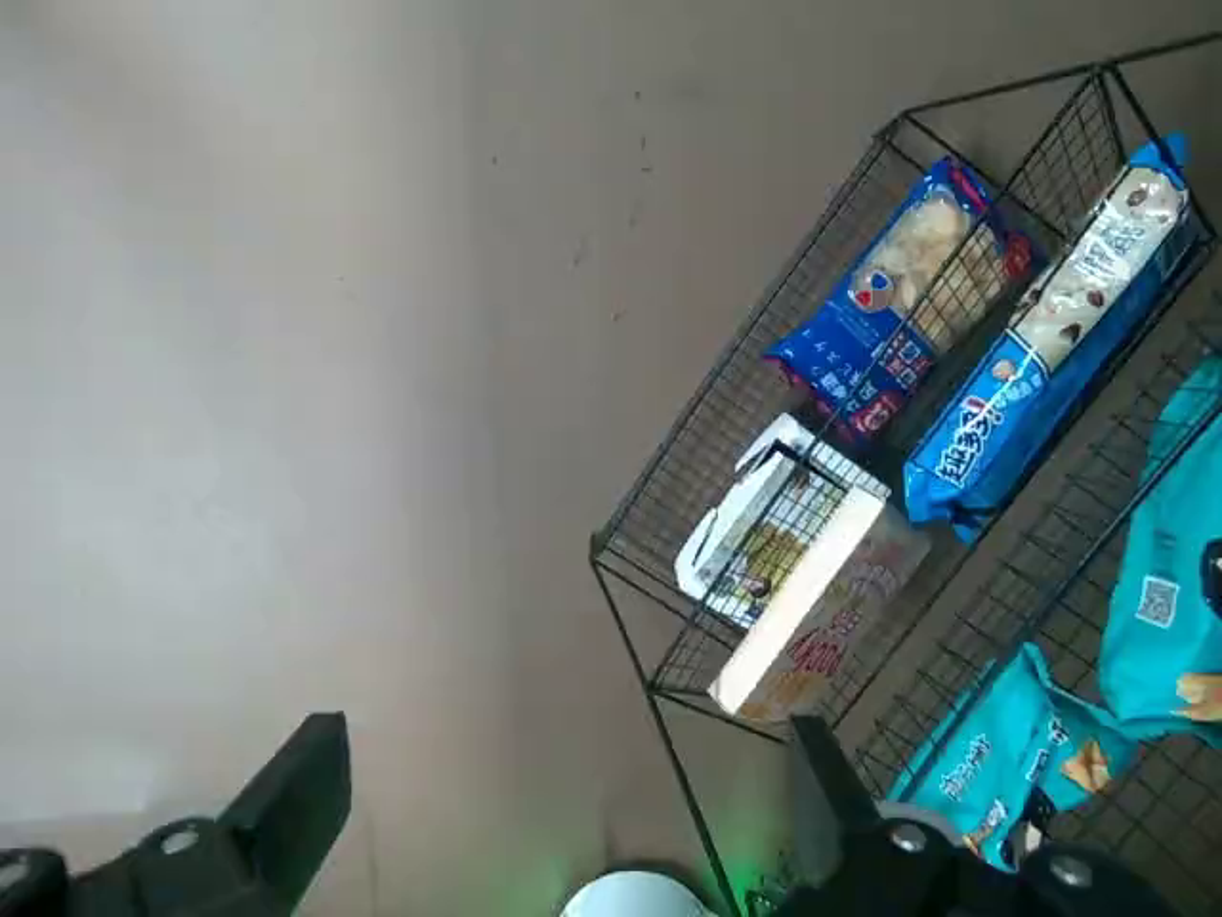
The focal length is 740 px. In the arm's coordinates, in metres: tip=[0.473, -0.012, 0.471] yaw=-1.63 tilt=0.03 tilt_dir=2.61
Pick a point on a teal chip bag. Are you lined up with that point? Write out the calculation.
Teal chip bag: at (1159, 658)
Going straight down, the gripper lands at: (613, 446)
Error right in the image ≈ 0.183 m
Error up in the image ≈ -0.023 m
Image right, in the arm's axes = (cos(yaw), sin(yaw)) = (cos(-1.63), sin(-1.63)) = (-0.059, -0.998)
Image up, in the arm's axes = (-sin(yaw), cos(yaw)) = (0.998, -0.059)
Move = error right × image right + error up × image up = 0.183 × (-0.059, -0.998) + (-0.023) × (0.998, -0.059) = (-0.034, -0.181) m
Goal = tip + move = (0.473, -0.012) + (-0.034, -0.181) = (0.439, -0.193) m
Distance to move = √((-0.034)² + (-0.181)²) = 0.184 m
Lined up (within 0.02 m)? 0.184 ≥ 0.02, so no
